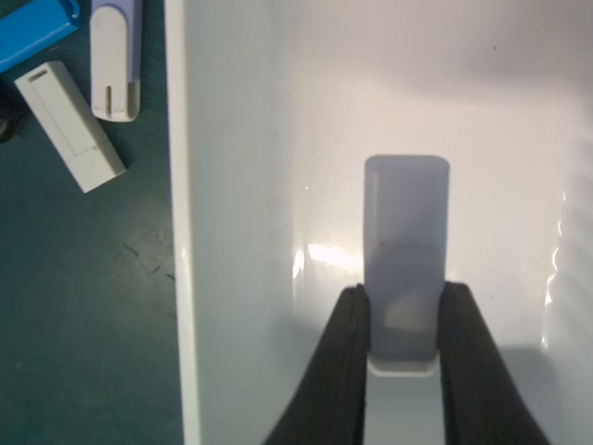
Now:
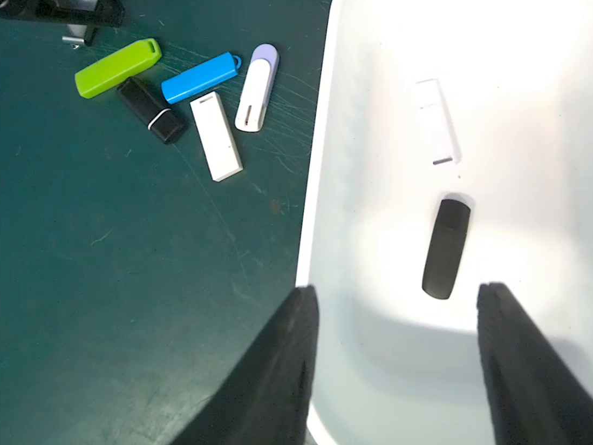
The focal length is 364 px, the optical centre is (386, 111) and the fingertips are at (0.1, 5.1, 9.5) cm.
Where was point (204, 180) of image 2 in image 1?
[71, 191]
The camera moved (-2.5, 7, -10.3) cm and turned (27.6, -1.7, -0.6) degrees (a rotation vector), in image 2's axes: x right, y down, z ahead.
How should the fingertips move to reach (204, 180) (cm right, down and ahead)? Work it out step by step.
In image 1: (71, 191)
Lens distortion: small
Without the rotation = (71, 191) rotated by (-27.6, 1.7, 0.6) degrees = (8, 405)
Parallax in y = 405 − 180 = 225 px
Pixels from centre = 405 − 111 = 294 px
Depth = (focal length × move down − pixels from centre × move ahead) / parallax = (364 × 7 − 294 × (-10.3)) / 225 = (2548 − (-3028.2)) / 225 = 5576.2 / 225 = 24.8 cm
Right of the camera ≈ -12.5 cm
Down from the camera ≈ 4.4 cm
Offset = (right, down, depth) − fingertips = (-12.5, 4.4, 24.8) − (0.1, 5.1, 9.5) = (-12.6, -0.7, 15.3) cm
Between the fingers? no
